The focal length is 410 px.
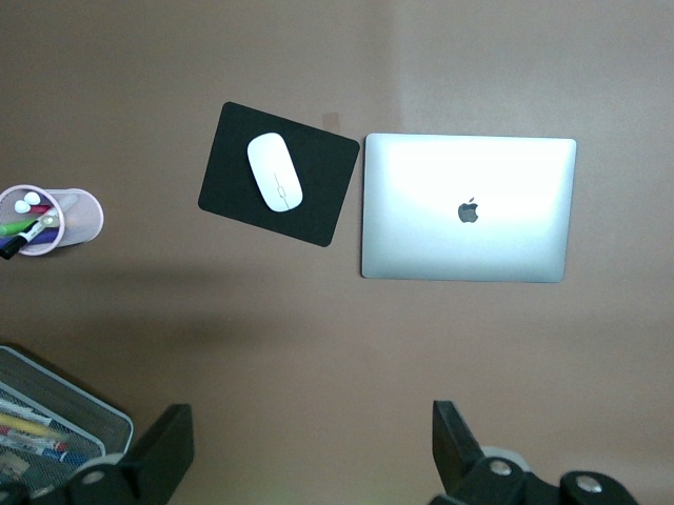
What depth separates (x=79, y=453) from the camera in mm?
613

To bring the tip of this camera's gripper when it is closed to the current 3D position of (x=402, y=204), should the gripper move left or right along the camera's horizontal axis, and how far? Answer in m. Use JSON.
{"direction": "right", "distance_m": 0.101}

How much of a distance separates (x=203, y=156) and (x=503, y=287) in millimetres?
489

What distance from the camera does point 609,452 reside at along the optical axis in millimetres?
650

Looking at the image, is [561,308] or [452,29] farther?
[561,308]

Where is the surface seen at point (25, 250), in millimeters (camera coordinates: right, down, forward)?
(-415, -8, 533)

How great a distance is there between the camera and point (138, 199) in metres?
0.609

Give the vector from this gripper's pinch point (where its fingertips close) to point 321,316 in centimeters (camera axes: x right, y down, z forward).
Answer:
(-1.8, 2.9, 46.4)

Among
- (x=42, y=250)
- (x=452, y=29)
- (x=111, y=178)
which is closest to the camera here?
(x=42, y=250)

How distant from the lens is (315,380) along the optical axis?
64.3cm

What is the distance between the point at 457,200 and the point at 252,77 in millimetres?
344

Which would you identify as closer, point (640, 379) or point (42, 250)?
point (42, 250)

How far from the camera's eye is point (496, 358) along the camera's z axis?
632mm

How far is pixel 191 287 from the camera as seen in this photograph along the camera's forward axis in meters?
0.626

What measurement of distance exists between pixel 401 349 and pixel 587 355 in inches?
11.34

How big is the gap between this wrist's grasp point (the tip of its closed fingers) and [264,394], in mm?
520

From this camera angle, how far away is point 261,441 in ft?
2.164

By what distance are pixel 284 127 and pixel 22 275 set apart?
468 mm

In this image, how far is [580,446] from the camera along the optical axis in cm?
65.0

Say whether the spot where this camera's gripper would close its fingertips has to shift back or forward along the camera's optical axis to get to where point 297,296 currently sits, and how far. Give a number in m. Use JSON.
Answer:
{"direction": "forward", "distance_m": 0.461}

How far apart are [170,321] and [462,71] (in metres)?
0.573

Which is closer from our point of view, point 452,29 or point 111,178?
point 452,29

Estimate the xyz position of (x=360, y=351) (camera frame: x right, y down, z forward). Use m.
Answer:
(0.032, 0.148, 0.635)

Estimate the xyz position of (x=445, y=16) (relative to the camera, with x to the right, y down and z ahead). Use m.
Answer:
(0.147, -0.336, 0.565)

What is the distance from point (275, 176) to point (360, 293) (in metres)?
0.214

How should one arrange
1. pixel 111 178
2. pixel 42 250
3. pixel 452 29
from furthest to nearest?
1. pixel 111 178
2. pixel 452 29
3. pixel 42 250

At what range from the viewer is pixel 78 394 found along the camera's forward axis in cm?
61.7
